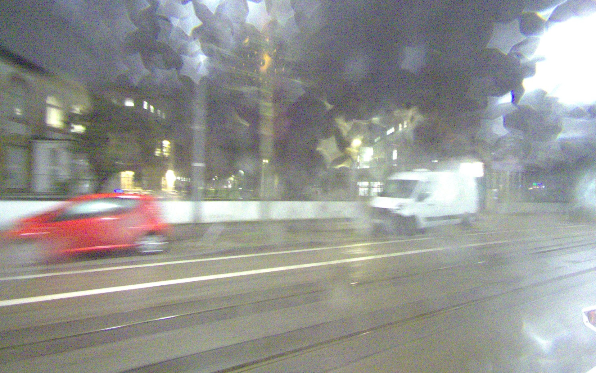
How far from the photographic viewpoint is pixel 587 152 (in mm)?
27052

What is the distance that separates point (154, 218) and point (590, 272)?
31.0 ft

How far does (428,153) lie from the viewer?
163 feet

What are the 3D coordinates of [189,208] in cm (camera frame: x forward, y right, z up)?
(1224, -445, -77)

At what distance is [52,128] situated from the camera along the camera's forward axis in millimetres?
18946

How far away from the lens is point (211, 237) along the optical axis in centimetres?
930

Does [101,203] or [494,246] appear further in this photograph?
[494,246]

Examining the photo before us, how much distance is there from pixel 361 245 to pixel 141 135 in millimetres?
13374

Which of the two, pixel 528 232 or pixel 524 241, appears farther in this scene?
pixel 528 232

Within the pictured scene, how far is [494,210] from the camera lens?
23.3 m

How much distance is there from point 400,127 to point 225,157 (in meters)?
52.4

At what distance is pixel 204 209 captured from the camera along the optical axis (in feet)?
41.2

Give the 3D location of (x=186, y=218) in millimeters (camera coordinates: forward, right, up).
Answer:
(12194, -4530, -1122)

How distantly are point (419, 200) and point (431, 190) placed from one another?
2.74 ft

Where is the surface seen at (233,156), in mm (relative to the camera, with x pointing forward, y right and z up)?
(22325, -4894, 2273)

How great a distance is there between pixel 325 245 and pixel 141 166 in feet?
31.4

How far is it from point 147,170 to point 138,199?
33.5 feet

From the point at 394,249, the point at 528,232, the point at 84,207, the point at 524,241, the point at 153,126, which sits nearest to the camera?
the point at 84,207

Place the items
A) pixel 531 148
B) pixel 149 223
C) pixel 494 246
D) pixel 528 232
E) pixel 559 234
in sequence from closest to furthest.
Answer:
1. pixel 149 223
2. pixel 494 246
3. pixel 559 234
4. pixel 528 232
5. pixel 531 148

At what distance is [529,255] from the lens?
24.8ft

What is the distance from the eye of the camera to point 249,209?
44.4ft

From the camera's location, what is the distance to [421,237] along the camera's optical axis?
419 inches
